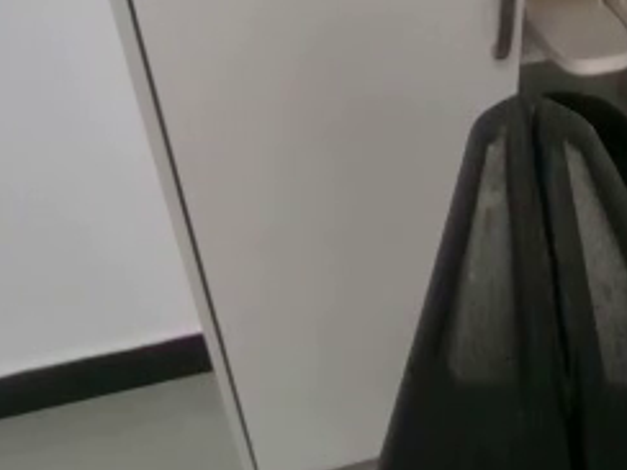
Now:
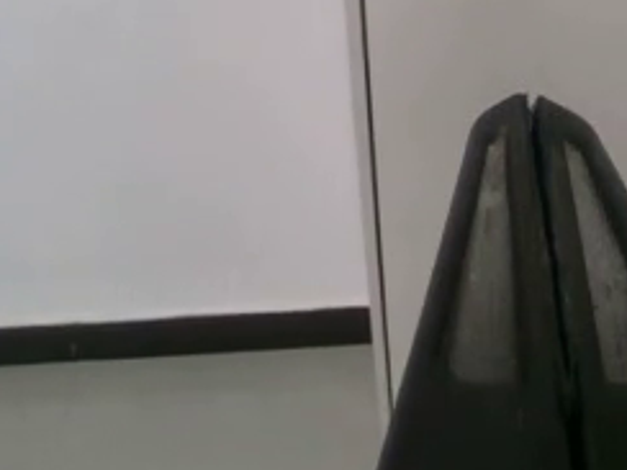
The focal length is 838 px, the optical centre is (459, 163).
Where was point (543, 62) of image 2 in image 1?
[330, 64]
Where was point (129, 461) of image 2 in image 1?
out of view
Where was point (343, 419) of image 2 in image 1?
[208, 448]
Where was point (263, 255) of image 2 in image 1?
[99, 294]
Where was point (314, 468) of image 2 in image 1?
out of view
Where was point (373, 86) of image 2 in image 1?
[162, 102]
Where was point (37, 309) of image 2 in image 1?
out of view
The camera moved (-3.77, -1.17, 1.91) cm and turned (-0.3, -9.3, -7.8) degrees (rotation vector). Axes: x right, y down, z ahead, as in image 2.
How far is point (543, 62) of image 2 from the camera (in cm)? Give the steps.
Match in image 1: (330, 64)
Lens distortion: small
With the camera's turn undone = (330, 64) rotated by (0.3, 9.3, 7.8) degrees = (481, 53)
Disparity in x = 481 − 543 = -62 px
Pixels from centre = 481 − 459 = 22 px
Depth = (focal length × move right − pixels from centre × move ahead) / disparity = (838 × (-3.77) − 22 × 1.91) / (-62) = (-3159.26 − 42.02) / (-62) = -3201.28 / (-62) = 51.6 cm
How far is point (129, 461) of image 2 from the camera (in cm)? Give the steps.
Match in image 1: out of view, so can't triangulate
Depth ≈ 100.0 cm
